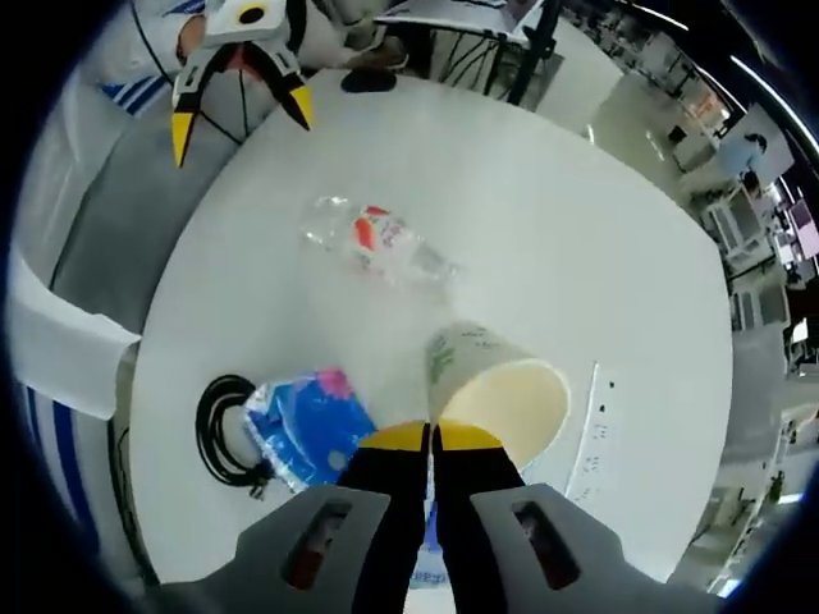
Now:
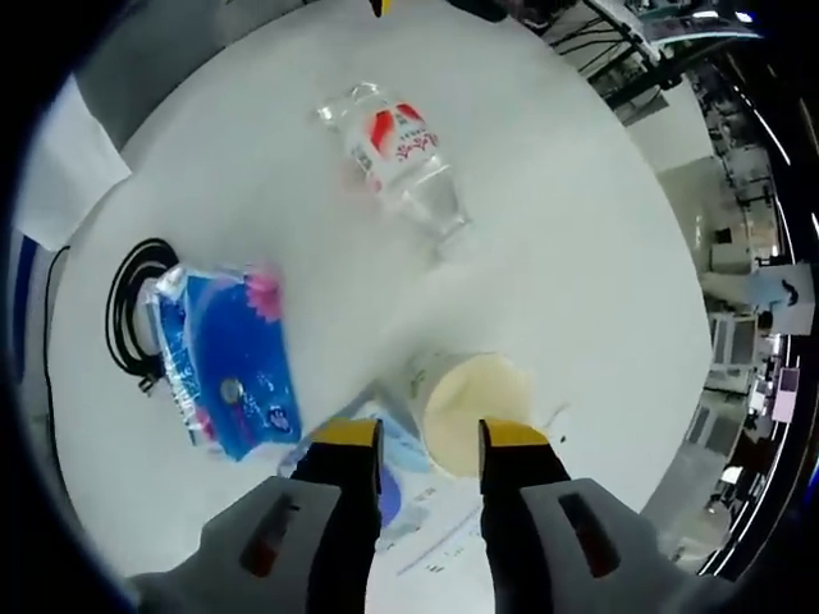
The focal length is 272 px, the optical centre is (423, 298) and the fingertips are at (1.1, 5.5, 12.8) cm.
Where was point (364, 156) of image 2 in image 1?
[363, 257]
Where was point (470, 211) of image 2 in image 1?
[451, 258]
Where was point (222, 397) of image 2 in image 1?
[331, 467]
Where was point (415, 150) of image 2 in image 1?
[394, 237]
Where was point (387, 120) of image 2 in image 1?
[365, 225]
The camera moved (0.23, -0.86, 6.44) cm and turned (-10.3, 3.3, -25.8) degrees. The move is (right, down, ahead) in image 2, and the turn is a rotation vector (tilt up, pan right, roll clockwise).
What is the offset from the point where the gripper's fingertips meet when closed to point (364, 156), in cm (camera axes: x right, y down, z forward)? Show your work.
Match in image 1: (363, 257)
Lens distortion: too large to triangulate
Depth by eye ≈ 15.6 cm
Right of the camera ≈ -3.9 cm
Down from the camera ≈ -9.2 cm
From the fingertips = (right, down, depth) − fingertips = (-3.9, -9.2, 15.6) − (1.1, 5.5, 12.8) = (-5.0, -14.7, 2.8) cm
Between the fingers? no
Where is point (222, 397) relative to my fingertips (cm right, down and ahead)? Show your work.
Match in image 1: (331, 467)
Lens distortion: too large to triangulate
Depth by eye ≈ 14.1 cm
Right of the camera ≈ -14.1 cm
Down from the camera ≈ 6.9 cm
From the fingertips = (right, down, depth) − fingertips = (-14.1, 6.9, 14.1) − (1.1, 5.5, 12.8) = (-15.2, 1.4, 1.3) cm
Between the fingers? no
